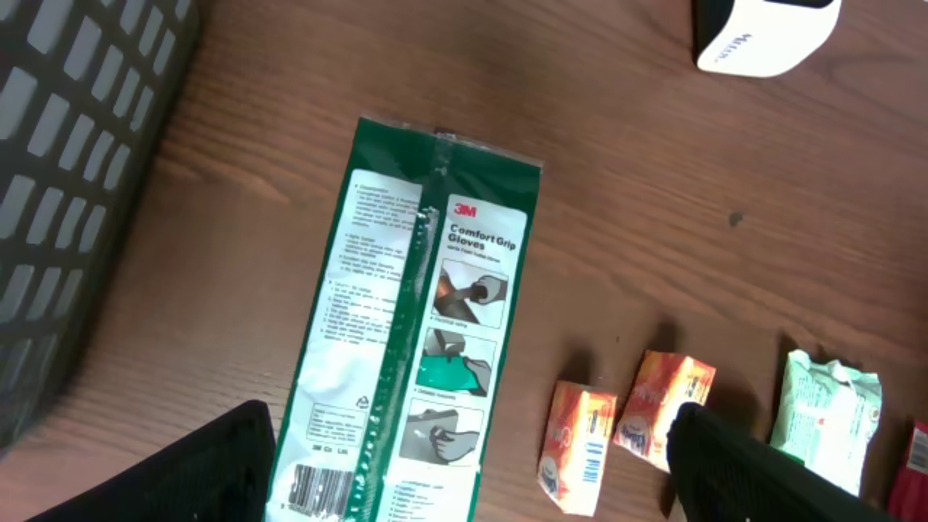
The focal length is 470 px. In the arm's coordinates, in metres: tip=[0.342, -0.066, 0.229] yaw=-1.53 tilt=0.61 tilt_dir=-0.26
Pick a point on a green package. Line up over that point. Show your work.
Green package: pixel (382, 442)
Going straight down, the gripper lands at: (396, 353)
Gap right in the picture ≈ -0.008 m
Gap up in the picture ≈ -0.057 m
Picture right, in the arm's axes = (cos(yaw), sin(yaw)) = (cos(-1.53), sin(-1.53)) = (0.041, -0.999)
Picture up, in the arm's axes = (-sin(yaw), cos(yaw)) = (0.999, 0.041)
Move = gap right × picture right + gap up × picture up = -0.008 × (0.041, -0.999) + (-0.057) × (0.999, 0.041) = (-0.057, 0.006) m
Target = tip + move = (0.342, -0.066) + (-0.057, 0.006) = (0.285, -0.060) m
Distance to move = √((-0.057)² + 0.006²) = 0.057 m
Already lined up (within 0.02 m)? 0.057 ≥ 0.02, so no
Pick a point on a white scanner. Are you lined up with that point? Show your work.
White scanner: pixel (759, 35)
Going straight down, the gripper lands at: (396, 353)
Gap right in the picture ≈ 0.263 m
Gap up in the picture ≈ 0.238 m
Picture right, in the arm's axes = (cos(yaw), sin(yaw)) = (cos(-1.53), sin(-1.53)) = (0.041, -0.999)
Picture up, in the arm's axes = (-sin(yaw), cos(yaw)) = (0.999, 0.041)
Move = gap right × picture right + gap up × picture up = 0.263 × (0.041, -0.999) + 0.238 × (0.999, 0.041) = (0.249, -0.253) m
Target = tip + move = (0.342, -0.066) + (0.249, -0.253) = (0.591, -0.319) m
Distance to move = √(0.249² + (-0.253)²) = 0.355 m
Lined up (within 0.02 m)? 0.355 ≥ 0.02, so no
